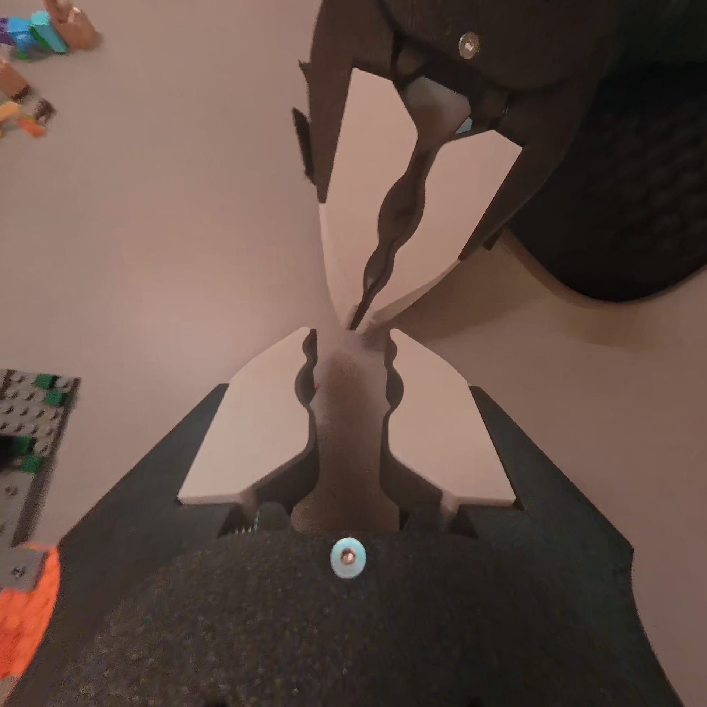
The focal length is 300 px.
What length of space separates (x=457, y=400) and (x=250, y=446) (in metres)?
0.059

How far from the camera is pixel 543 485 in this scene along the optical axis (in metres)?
0.065

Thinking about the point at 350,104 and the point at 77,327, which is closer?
the point at 350,104

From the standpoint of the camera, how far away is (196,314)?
16.9 centimetres

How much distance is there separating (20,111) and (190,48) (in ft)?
0.394

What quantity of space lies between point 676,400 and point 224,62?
0.353 metres

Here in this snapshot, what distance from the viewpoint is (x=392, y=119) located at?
3.90 inches

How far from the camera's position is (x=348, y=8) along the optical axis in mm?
88

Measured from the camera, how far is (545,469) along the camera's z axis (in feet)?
0.226

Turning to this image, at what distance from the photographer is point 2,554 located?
0.136 meters

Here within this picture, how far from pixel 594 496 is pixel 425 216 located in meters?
0.158

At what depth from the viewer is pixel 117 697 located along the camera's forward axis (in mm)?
36

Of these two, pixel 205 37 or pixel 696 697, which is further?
pixel 205 37

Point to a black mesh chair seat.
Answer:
[631,191]

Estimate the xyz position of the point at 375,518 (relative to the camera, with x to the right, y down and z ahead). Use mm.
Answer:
(11, 81, 146)

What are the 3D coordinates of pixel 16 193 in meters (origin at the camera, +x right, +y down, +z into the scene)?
(-0.210, -0.100, 0.185)

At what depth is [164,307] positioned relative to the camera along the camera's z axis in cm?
16.9

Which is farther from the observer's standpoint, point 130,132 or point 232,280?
point 130,132
